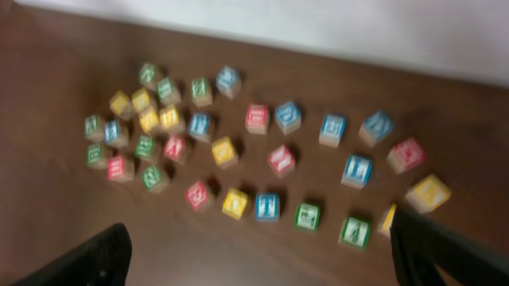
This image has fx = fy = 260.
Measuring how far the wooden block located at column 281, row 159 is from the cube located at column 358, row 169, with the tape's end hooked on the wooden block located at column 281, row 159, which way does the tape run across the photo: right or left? right
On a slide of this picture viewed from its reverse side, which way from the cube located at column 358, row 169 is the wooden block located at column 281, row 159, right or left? right
